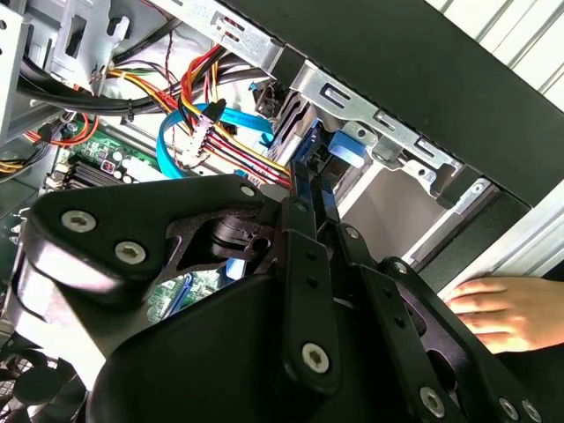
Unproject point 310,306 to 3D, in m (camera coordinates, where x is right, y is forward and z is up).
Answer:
(0.007, 0.077, -0.021)

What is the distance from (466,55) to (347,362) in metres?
0.11

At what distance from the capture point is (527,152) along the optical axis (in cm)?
14.2

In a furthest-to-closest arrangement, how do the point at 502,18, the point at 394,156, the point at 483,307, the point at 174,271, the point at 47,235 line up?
the point at 483,307, the point at 502,18, the point at 394,156, the point at 174,271, the point at 47,235

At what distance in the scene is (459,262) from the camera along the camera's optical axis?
171 millimetres

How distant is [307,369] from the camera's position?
6.2 centimetres

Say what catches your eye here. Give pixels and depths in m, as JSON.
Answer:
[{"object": "blue rail", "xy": [346, 146], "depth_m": 0.153}]

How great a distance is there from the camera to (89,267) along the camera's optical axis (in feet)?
0.21

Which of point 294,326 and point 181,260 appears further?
point 181,260

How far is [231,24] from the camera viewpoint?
123mm

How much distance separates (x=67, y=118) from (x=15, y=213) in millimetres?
105

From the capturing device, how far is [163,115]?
300 mm

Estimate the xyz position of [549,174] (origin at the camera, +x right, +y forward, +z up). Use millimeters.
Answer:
(115, 147, 15)

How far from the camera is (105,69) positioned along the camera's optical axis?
229 mm

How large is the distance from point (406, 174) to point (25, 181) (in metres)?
0.35

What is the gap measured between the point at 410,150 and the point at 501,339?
329 millimetres

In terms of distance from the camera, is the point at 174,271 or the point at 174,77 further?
the point at 174,77

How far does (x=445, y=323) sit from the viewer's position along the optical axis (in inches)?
3.95
